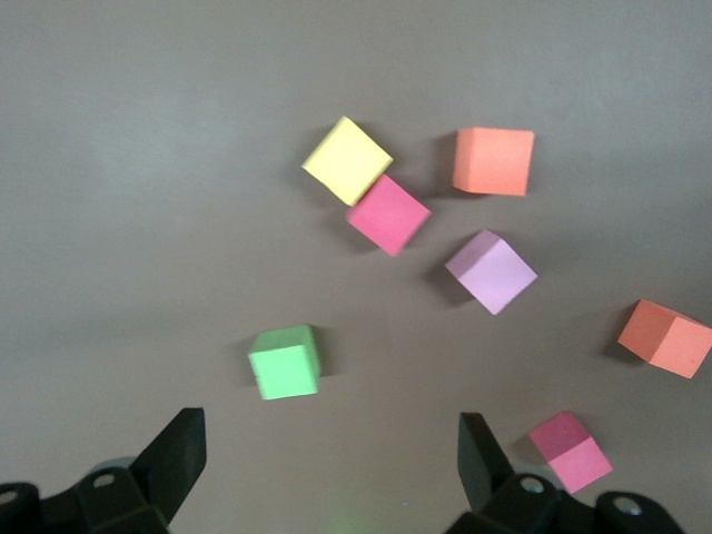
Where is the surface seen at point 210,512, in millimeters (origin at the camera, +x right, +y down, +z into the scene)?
(-205, 332, 590)

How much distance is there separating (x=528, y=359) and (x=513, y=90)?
32.3 centimetres

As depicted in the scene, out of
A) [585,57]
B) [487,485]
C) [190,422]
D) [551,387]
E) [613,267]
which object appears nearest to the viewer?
[487,485]

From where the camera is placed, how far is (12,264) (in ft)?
1.601

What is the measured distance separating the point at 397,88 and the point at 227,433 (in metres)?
0.467

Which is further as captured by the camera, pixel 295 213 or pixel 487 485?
pixel 295 213

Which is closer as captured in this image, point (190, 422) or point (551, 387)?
point (190, 422)

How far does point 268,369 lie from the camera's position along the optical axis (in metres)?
0.470

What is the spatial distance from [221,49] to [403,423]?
1.594ft

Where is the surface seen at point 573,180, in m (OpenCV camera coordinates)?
(0.245, -0.104, 0.490)

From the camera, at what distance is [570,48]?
45.2 centimetres

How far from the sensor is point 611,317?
53.7cm

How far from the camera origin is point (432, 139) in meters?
0.471

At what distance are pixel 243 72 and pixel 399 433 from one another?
0.470 metres

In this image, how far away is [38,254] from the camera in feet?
1.594

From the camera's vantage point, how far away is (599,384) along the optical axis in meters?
0.561

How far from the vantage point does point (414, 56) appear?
0.448 metres

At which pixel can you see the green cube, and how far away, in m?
(286,361), 0.468 m
